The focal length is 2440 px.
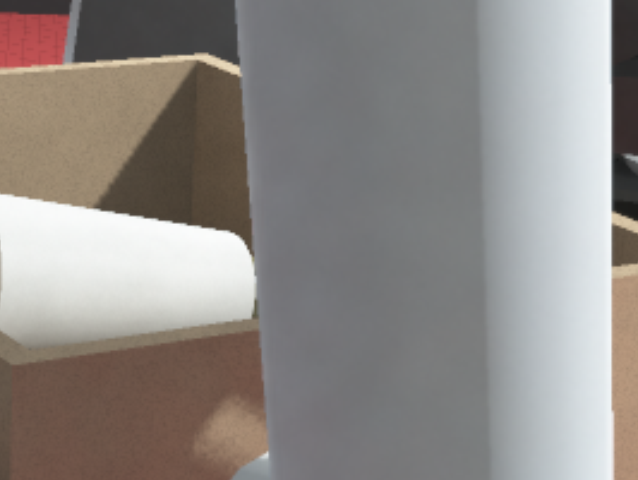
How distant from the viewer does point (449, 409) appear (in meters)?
0.51

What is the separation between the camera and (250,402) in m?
0.81

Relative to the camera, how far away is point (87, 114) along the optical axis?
3.933ft

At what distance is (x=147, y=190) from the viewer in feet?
4.03

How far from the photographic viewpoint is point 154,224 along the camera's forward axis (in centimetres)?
93.8

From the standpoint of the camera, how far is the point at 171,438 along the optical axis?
79.9cm
